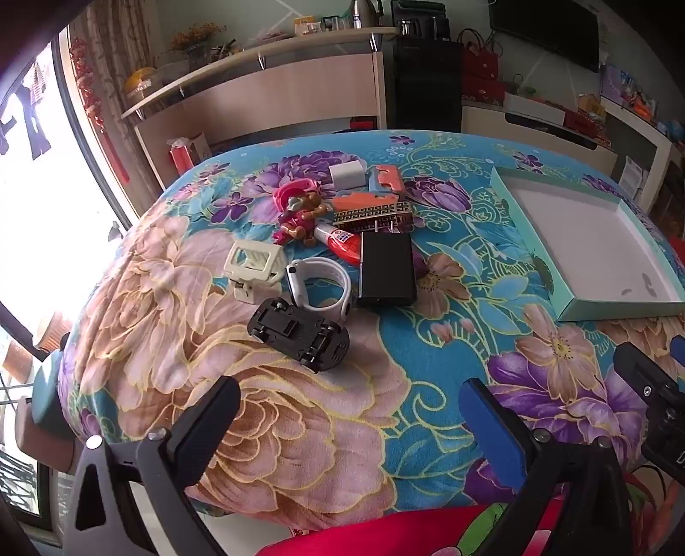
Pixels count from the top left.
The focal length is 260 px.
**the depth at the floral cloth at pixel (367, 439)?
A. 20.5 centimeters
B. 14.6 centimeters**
B

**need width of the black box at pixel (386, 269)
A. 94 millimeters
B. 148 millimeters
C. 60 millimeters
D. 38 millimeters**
D

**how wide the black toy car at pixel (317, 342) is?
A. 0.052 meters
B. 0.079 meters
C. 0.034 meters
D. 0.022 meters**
C

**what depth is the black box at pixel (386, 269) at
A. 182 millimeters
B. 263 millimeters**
A

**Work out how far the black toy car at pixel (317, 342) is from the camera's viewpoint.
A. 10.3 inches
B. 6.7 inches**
B

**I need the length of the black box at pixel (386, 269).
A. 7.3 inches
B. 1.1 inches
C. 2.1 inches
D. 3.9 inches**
C

